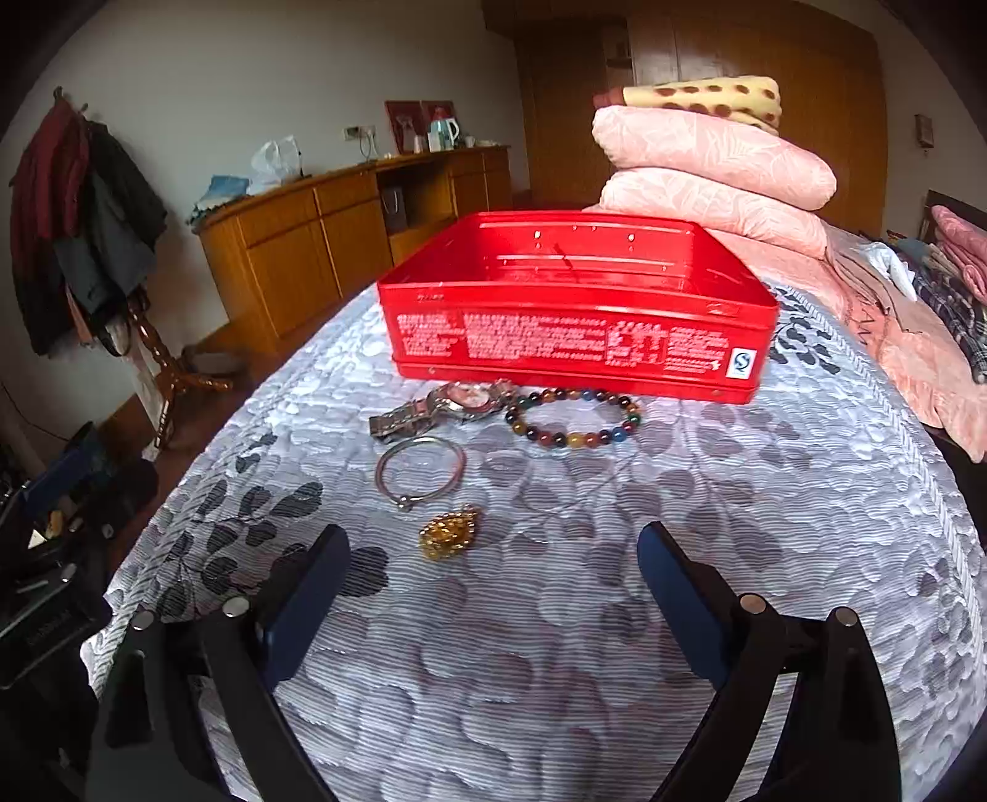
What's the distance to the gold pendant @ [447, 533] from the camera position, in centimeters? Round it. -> From the viewpoint of this photo, the gold pendant @ [447, 533] is 15 centimeters away.
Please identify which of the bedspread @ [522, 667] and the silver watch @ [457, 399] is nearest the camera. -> Between the silver watch @ [457, 399] and the bedspread @ [522, 667], the nearer to the camera turns out to be the bedspread.
